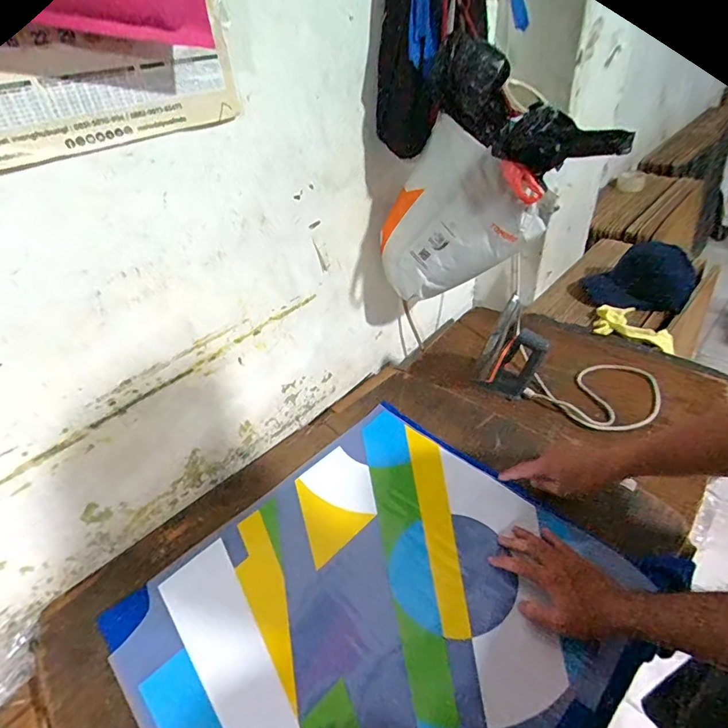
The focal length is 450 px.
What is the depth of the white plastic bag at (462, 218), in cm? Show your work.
Edge pixels: (382, 262), (501, 161)
Physical size ≈ 26.7 cm
Apparent size = √((501 - 382)² + (262 - 161)²) = 156 px
Distance = focal length · physical size / apparent size = 450 · 26.7 / 156 = 77.0 cm
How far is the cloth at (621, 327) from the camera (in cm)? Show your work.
Edge pixels: (594, 316), (673, 338)
Physical size ≈ 18.9 cm
Apparent size = √((673 - 594)² + (338 - 316)²) = 82 px
Distance = focal length · physical size / apparent size = 450 · 18.9 / 82 = 103.7 cm
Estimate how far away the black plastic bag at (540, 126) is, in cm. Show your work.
Edge pixels: (445, 40), (627, 153)
Physical size ≈ 29.7 cm
Apparent size = √((627 - 445)² + (153 - 40)²) = 214 px
Distance = focal length · physical size / apparent size = 450 · 29.7 / 214 = 62.5 cm
